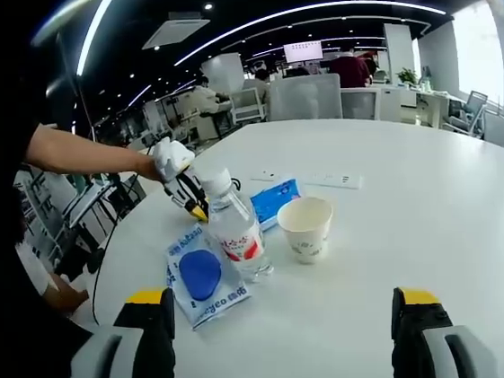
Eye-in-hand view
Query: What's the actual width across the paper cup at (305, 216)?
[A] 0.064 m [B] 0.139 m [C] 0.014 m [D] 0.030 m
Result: [A]
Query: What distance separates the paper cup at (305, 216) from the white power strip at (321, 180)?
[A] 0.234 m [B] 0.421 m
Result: [A]
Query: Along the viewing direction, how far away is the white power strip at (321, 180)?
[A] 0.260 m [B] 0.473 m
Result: [B]
